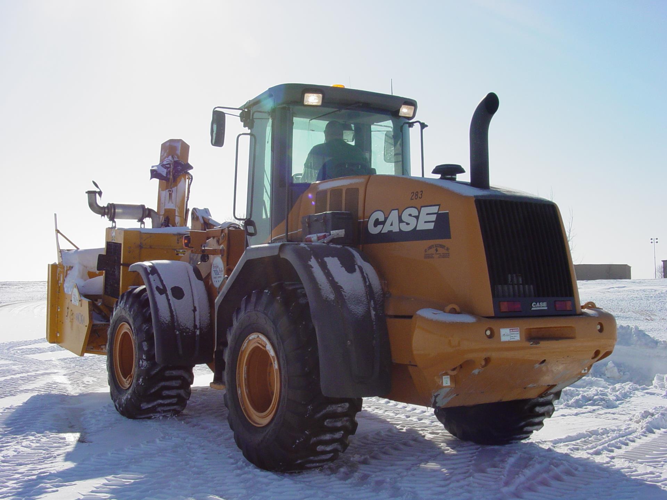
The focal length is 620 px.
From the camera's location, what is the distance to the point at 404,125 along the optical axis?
584 centimetres

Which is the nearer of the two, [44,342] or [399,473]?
[399,473]

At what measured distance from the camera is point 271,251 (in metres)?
4.35

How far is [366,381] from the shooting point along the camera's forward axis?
385cm

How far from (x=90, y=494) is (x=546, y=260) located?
3.21 m

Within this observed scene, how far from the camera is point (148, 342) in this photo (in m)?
5.84

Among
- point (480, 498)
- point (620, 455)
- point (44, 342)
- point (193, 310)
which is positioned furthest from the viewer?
point (44, 342)

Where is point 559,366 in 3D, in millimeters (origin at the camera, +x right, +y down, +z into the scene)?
(1474, 763, 4062)

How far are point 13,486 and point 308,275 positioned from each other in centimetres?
224

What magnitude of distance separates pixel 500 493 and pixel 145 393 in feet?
11.4

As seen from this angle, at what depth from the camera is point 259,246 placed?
454cm

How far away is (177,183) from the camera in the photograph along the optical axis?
9.38 meters

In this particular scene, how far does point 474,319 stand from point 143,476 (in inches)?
92.9

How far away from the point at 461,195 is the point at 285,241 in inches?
54.8

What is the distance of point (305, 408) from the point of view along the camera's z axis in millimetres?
3947

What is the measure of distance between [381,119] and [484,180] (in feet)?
5.33

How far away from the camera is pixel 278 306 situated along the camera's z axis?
13.7 ft

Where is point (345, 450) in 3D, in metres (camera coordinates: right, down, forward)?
(0.08, 1.42, 4.41)

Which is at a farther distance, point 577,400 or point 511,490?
point 577,400

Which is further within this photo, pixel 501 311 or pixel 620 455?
pixel 620 455

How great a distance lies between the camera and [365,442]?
507 centimetres

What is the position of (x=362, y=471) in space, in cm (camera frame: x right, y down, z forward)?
(20, 151, 424)

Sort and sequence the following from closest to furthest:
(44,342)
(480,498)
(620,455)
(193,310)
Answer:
1. (480,498)
2. (620,455)
3. (193,310)
4. (44,342)
